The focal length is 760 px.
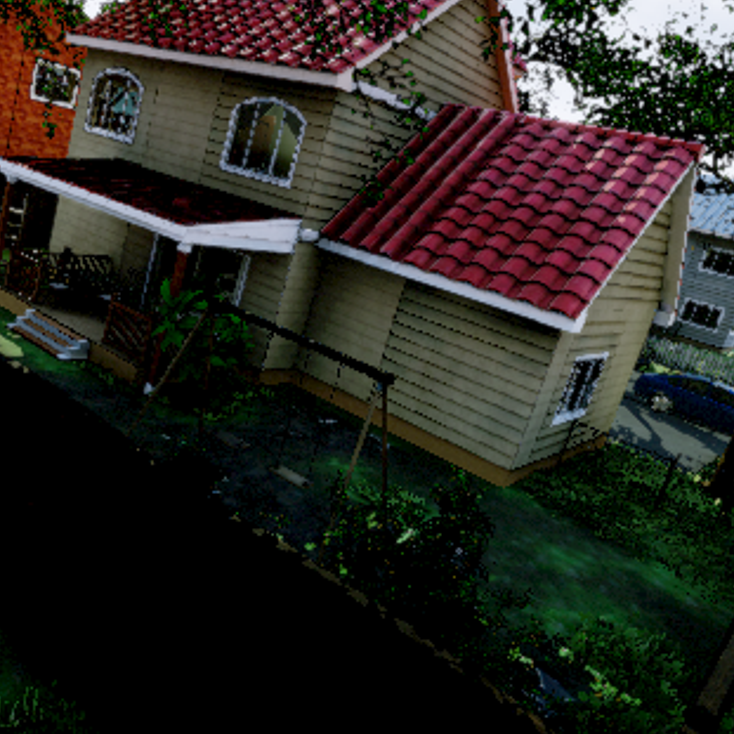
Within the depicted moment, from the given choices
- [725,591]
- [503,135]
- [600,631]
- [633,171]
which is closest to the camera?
[600,631]

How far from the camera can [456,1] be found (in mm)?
15990

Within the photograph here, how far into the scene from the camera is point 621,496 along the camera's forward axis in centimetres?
1607

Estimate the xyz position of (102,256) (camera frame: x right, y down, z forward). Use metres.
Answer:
(-6.54, -2.78, 17.64)

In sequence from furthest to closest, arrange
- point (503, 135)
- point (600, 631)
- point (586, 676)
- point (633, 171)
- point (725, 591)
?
point (503, 135) > point (633, 171) > point (725, 591) > point (600, 631) > point (586, 676)

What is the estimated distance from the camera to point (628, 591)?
11.6 metres

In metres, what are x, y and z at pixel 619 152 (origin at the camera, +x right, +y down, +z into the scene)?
(4.63, -4.17, 15.51)

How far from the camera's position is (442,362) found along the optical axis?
14.8m

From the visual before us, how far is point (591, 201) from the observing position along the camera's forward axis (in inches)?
578

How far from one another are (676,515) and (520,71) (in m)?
11.9

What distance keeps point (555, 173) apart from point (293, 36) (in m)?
5.80

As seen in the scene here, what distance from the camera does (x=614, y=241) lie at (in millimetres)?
13865

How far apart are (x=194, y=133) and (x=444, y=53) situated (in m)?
5.73

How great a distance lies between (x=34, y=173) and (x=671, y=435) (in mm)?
18414

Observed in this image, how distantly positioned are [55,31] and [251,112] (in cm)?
1456

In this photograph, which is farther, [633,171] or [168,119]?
[168,119]

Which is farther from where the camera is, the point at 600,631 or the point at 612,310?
the point at 612,310

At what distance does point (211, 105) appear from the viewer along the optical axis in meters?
15.9

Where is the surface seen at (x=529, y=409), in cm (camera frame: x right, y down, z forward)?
(266, 67, 1401)

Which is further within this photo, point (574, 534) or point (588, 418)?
point (588, 418)

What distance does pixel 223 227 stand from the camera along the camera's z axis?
13.1 m

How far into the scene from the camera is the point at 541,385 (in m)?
13.9

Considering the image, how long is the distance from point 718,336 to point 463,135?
3400cm
